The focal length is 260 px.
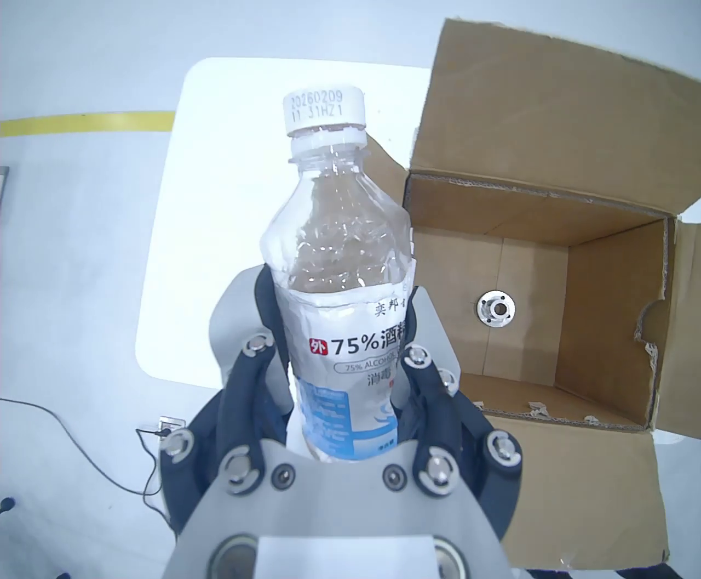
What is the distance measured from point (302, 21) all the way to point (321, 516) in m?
1.644

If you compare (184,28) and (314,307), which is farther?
(184,28)

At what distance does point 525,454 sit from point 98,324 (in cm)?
149.3

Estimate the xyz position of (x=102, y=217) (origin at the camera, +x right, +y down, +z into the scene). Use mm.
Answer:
(-1062, -328, 1104)

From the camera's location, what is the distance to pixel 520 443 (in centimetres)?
23.6

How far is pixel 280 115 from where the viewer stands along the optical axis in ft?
1.466

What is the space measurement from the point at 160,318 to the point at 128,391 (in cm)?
93.2

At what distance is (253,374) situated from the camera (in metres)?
0.078

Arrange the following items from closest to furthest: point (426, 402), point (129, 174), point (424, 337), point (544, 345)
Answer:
1. point (426, 402)
2. point (424, 337)
3. point (544, 345)
4. point (129, 174)

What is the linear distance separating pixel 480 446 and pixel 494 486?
0.034ft

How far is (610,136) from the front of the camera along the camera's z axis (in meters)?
0.206

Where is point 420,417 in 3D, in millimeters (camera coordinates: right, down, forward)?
(24, 38, 77)

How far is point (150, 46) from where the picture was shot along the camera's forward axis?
1127 mm

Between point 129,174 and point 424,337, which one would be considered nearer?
point 424,337

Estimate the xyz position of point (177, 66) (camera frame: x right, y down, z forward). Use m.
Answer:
(-0.752, -1.032, 1.117)

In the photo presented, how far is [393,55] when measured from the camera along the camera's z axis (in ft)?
3.528

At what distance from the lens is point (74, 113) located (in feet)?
3.712

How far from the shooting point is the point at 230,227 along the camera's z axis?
44.3 cm

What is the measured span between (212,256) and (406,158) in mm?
365

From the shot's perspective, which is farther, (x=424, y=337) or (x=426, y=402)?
(x=424, y=337)

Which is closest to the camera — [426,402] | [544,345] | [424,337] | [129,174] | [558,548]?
[426,402]

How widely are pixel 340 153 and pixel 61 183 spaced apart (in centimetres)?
172.6

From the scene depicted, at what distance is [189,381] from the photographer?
43.4 centimetres
